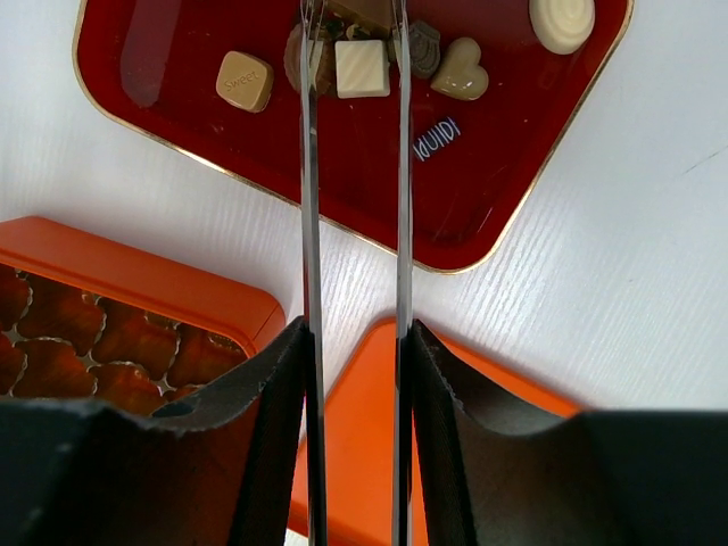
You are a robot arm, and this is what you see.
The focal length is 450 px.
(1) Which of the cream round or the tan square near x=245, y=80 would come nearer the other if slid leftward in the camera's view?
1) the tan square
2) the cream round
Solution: 2) the cream round
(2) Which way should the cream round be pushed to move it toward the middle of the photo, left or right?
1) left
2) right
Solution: 1) left
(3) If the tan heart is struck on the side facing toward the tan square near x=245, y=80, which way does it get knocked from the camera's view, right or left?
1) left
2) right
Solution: 2) right
